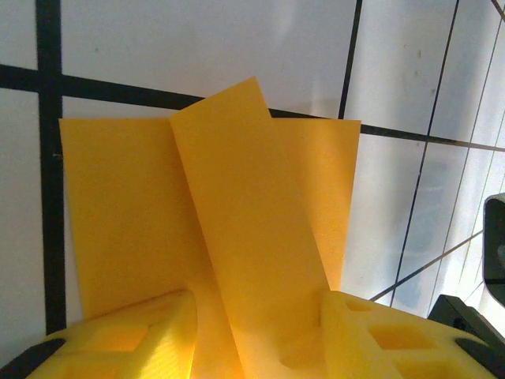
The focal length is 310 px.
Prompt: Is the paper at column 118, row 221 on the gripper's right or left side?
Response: left

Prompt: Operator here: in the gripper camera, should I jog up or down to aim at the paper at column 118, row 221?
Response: up

